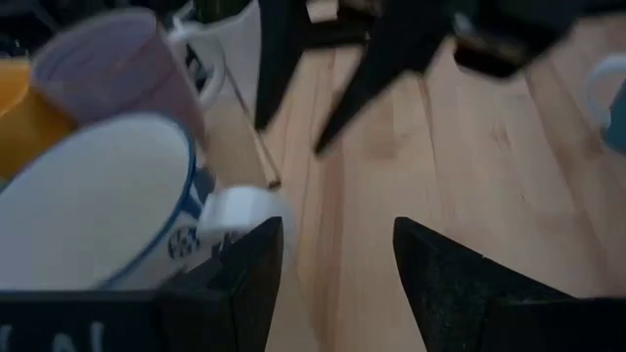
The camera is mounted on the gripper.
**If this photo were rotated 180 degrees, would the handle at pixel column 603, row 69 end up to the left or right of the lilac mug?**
left

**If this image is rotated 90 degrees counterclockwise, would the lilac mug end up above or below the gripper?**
below

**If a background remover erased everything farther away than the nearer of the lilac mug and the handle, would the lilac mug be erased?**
no

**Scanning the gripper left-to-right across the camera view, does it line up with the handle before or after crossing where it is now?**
after

